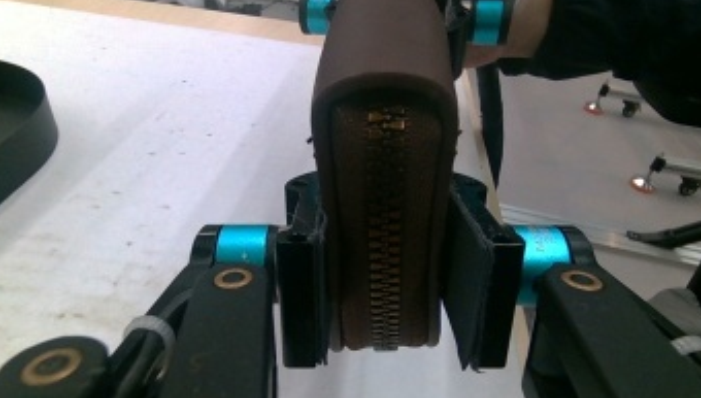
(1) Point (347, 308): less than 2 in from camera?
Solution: no
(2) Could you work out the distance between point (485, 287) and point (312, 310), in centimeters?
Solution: Roughly 3.2 cm.
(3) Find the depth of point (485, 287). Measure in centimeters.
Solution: It's 8.1 cm away.
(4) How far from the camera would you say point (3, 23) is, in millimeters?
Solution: Depth: 421 mm.
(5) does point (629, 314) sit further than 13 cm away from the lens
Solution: no
